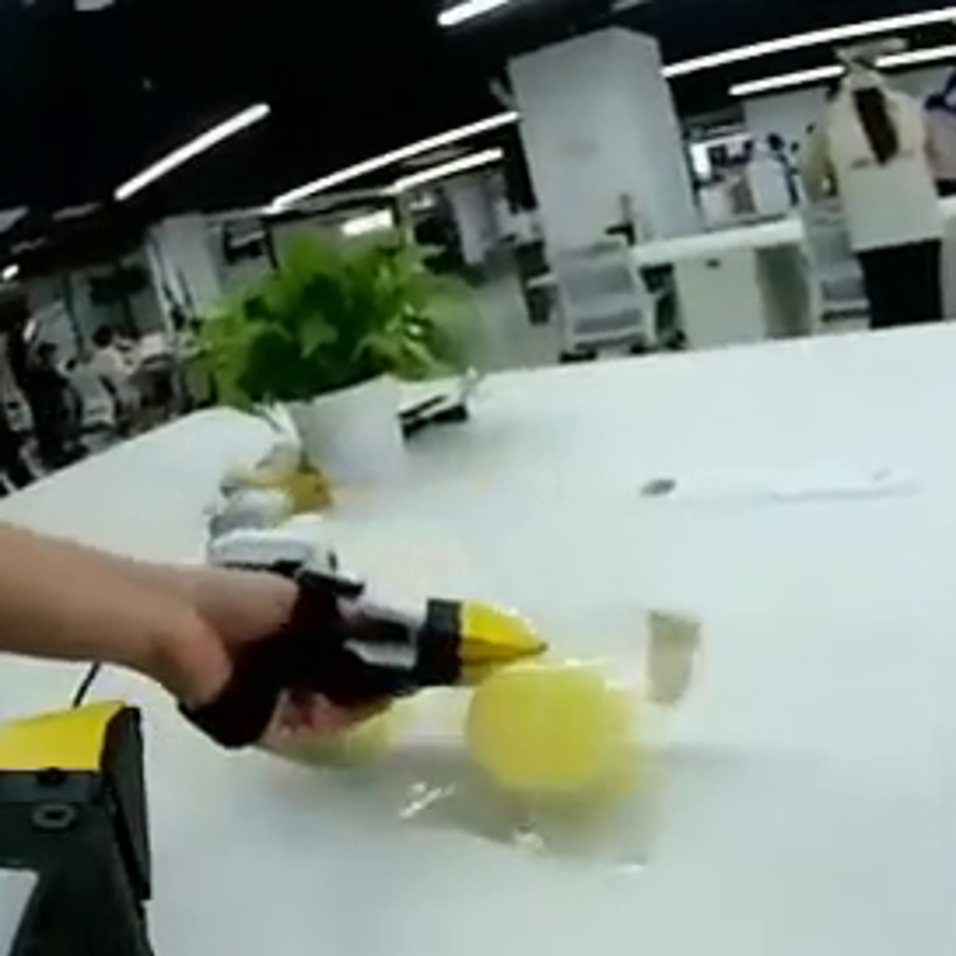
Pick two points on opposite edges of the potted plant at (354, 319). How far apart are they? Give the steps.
Physical span ≈ 26.0 cm
Edges: (291, 407), (408, 246)
Span in the image = √((408 - 291)² + (407 - 246)²) = 199 px
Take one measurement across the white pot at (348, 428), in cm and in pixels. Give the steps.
Physical span ≈ 13.3 cm
Edges: (306, 455), (402, 423)
Span in the image = √((402 - 306)² + (455 - 423)²) = 101 px
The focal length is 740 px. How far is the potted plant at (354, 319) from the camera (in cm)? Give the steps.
Depth = focal length × physical span / span in the image = 740 × 26.0 / 199 = 96.7 cm
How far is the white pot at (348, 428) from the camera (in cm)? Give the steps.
Depth = focal length × physical span / span in the image = 740 × 13.3 / 101 = 97.4 cm
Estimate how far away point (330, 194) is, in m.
5.466
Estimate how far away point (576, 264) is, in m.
3.712
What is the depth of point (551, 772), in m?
0.323
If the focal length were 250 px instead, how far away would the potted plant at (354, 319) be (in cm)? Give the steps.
Depth = focal length × physical span / span in the image = 250 × 26.0 / 199 = 32.7 cm
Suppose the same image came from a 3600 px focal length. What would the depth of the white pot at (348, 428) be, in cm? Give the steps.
Depth = focal length × physical span / span in the image = 3600 × 13.3 / 101 = 474.1 cm
